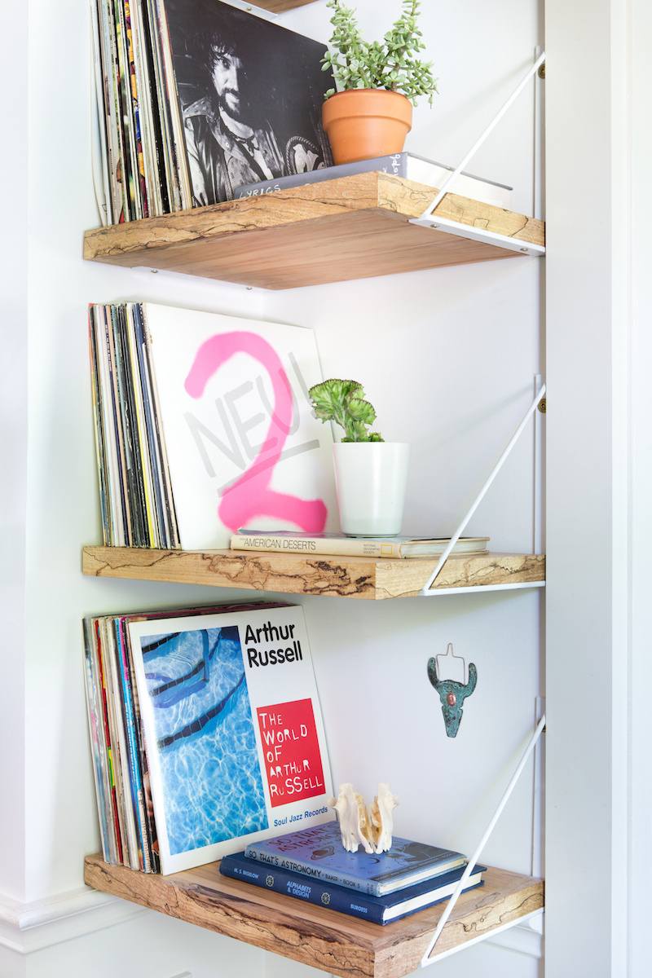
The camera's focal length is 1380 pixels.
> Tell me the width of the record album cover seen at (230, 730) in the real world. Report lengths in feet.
1.1 ft
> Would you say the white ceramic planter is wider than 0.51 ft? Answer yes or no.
No
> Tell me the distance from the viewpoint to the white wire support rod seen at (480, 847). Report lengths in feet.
5.7 ft
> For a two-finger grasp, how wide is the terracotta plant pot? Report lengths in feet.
0.4 ft
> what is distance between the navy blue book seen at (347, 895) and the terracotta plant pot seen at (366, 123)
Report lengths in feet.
3.1 ft
